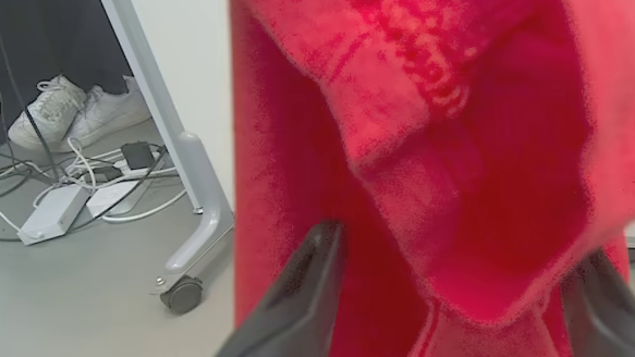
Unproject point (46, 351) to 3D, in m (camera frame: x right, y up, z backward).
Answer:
(-0.438, -0.287, -0.985)

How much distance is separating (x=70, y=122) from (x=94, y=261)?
2.232 ft

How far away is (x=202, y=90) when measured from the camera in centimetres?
93.1

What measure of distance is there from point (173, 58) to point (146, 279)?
0.424m

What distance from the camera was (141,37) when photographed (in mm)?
922

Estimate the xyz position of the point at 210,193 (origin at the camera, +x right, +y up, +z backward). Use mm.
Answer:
(-186, -28, -1038)

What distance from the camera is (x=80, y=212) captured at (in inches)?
54.49

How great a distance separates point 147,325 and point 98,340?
7.9cm

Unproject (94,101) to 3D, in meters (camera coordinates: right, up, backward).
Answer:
(-0.644, 0.223, -1.798)

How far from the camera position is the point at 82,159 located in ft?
5.141

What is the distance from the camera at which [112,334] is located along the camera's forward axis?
97.3 centimetres

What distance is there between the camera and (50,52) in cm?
178.1

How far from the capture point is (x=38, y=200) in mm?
1469

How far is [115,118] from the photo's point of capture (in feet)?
5.930

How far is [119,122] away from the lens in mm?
1810
